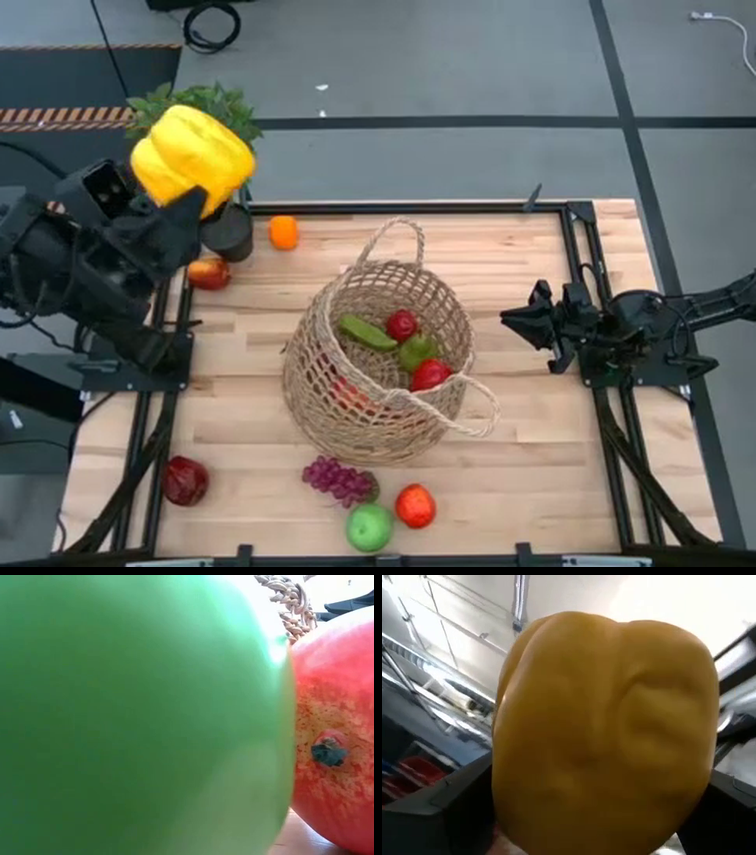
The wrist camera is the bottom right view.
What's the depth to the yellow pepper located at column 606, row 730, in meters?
Roughly 0.072 meters
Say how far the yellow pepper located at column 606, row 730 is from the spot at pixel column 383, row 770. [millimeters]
Roughly 4896 millimeters
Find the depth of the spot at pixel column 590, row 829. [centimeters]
Roughly 7.7 centimeters
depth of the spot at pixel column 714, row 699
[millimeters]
Roughly 76 millimeters
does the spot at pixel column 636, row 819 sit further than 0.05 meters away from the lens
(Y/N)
Y
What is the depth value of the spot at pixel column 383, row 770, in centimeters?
Roughly 387.0 centimeters
